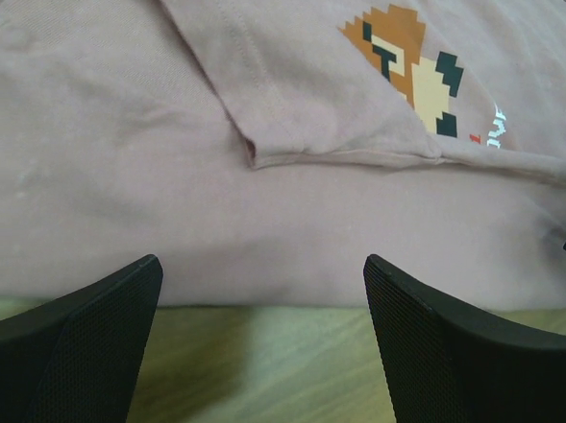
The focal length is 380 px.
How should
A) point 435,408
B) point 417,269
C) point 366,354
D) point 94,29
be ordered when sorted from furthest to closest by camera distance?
point 417,269, point 366,354, point 94,29, point 435,408

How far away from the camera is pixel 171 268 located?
16.0 cm

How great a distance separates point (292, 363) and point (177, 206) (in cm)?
9.2

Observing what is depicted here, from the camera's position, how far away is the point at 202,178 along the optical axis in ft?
0.570

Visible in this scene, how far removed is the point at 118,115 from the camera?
161mm

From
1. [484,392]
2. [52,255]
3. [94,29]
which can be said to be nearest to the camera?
[484,392]

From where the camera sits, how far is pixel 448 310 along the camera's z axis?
90 mm

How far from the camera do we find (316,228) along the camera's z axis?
0.649ft

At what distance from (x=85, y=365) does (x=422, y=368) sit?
0.275 ft

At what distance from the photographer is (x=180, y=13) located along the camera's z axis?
17.6cm

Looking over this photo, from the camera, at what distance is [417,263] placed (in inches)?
8.98

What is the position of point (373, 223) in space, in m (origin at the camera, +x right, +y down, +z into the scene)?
(0.052, 0.007, 0.217)

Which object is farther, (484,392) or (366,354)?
(366,354)

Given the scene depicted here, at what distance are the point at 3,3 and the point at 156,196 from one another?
9.5 cm

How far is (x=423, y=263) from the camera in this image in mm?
230

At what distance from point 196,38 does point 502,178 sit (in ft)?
0.801

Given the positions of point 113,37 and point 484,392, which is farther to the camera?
point 113,37

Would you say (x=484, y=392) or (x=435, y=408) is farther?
(x=435, y=408)

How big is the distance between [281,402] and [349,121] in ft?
0.474

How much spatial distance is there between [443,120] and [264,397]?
21.5 cm

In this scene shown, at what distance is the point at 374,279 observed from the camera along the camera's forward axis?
13.9 cm

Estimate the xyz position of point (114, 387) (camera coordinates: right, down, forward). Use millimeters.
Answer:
(-49, 52, 107)

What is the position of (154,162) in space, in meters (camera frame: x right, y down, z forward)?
(-0.057, -0.022, 0.164)
